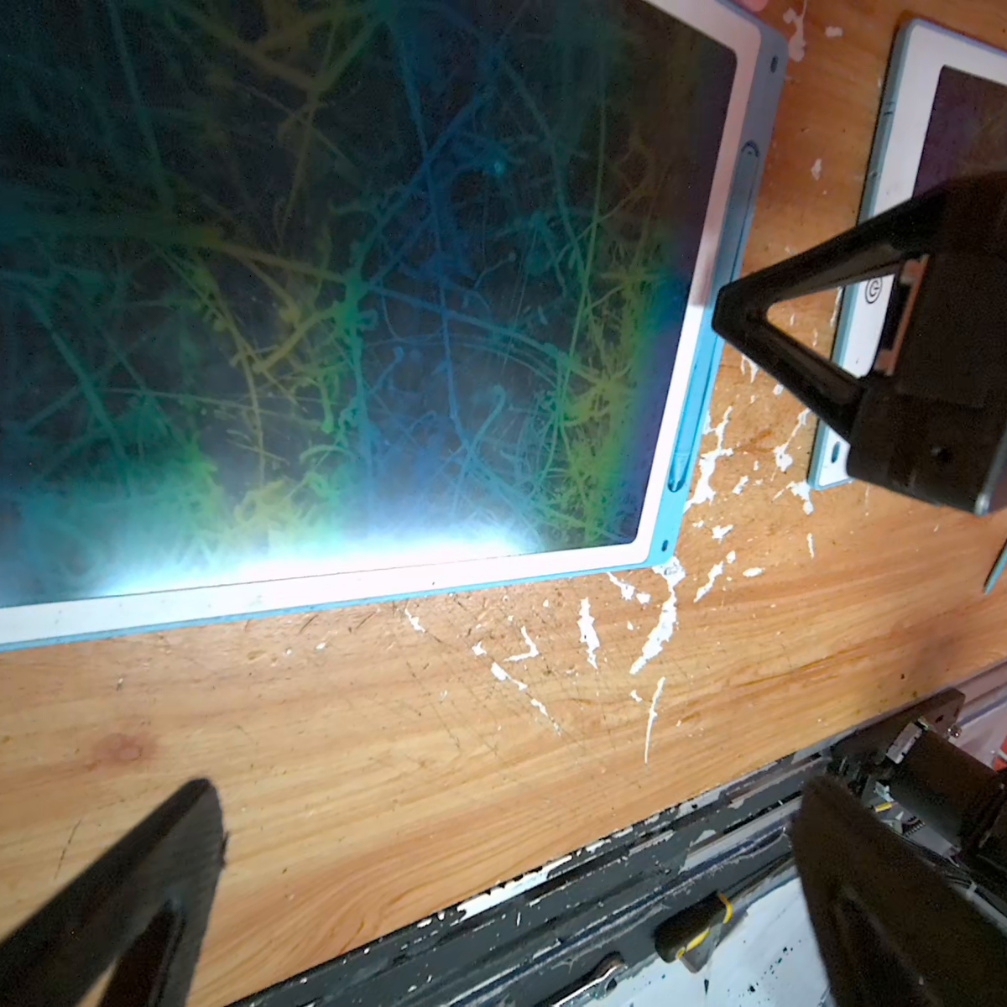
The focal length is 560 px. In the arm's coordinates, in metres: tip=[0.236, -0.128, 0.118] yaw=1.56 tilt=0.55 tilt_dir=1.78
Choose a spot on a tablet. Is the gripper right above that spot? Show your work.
Tablet: at (972, 102)
Going straight down, the gripper lands at: (340, 565)
Offset right in the image ≈ 0.306 m
Offset up in the image ≈ 0.147 m
Image right, in the arm's axes = (cos(yaw), sin(yaw)) = (cos(1.56), sin(1.56)) = (0.011, 1.000)
Image up, in the arm's axes = (-sin(yaw), cos(yaw)) = (-1.000, 0.011)
Move = offset right × image right + offset up × image up = 0.306 × (0.011, 1.000) + 0.147 × (-1.000, 0.011) = (-0.144, 0.308) m
Goal = tip + move = (0.236, -0.128) + (-0.144, 0.308) = (0.092, 0.180) m
Length of the move = √((-0.144)² + 0.308²) = 0.340 m
Lined up (within 0.02 m)? 0.340 ≥ 0.02, so no
